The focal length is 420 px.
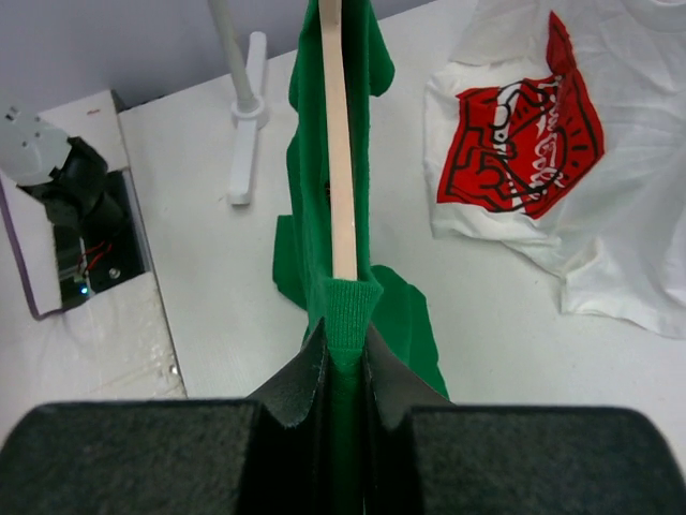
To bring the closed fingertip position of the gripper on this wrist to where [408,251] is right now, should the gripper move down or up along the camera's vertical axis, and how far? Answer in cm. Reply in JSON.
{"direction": "up", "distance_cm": 3.4}

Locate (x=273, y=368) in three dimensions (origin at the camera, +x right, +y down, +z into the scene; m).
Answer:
(-0.092, 0.124, 0.499)

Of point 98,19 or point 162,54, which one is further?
point 162,54

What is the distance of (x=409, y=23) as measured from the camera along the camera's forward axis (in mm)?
779

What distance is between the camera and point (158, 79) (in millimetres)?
757

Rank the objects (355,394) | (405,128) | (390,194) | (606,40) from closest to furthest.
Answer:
(355,394)
(606,40)
(390,194)
(405,128)

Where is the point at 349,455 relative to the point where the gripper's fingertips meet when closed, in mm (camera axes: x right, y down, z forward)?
(1, 27, -50)

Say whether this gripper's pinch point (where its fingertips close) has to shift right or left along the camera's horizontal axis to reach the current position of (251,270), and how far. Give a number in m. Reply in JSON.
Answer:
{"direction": "left", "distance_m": 0.132}

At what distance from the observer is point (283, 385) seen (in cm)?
8.7

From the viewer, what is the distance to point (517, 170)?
1.903ft

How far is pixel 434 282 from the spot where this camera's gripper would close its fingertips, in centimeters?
40.2

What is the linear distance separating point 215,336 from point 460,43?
59.8 centimetres

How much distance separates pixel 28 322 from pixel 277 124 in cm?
44.9

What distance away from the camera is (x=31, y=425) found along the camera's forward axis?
3.4 centimetres

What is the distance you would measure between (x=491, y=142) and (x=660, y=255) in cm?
27.6

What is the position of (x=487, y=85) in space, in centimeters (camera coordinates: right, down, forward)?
(21.4, -28.2, 66.1)

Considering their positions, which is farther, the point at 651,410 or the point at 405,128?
the point at 405,128

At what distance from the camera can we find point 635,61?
0.397 m

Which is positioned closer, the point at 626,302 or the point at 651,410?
the point at 651,410

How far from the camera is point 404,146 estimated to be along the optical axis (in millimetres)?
643

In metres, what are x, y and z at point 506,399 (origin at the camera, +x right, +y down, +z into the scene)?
(0.172, 0.151, 0.466)

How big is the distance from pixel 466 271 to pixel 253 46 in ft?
1.784

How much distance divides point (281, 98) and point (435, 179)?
31.0 centimetres

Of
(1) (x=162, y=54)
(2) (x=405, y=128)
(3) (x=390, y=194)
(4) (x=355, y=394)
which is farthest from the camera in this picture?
(1) (x=162, y=54)

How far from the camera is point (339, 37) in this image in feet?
0.474

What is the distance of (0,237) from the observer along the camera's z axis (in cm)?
61.1

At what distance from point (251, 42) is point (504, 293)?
1.984ft
